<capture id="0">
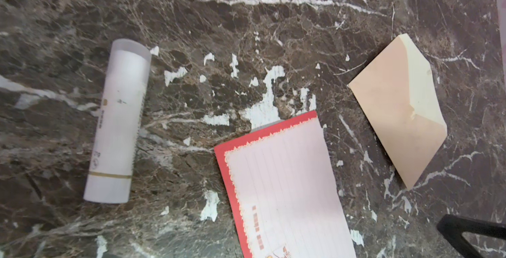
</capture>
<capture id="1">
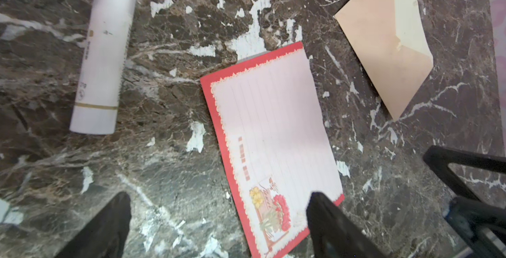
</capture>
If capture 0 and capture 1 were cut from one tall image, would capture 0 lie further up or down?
Up.
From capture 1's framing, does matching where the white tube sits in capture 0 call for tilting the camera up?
Yes.
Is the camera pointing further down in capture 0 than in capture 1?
No.
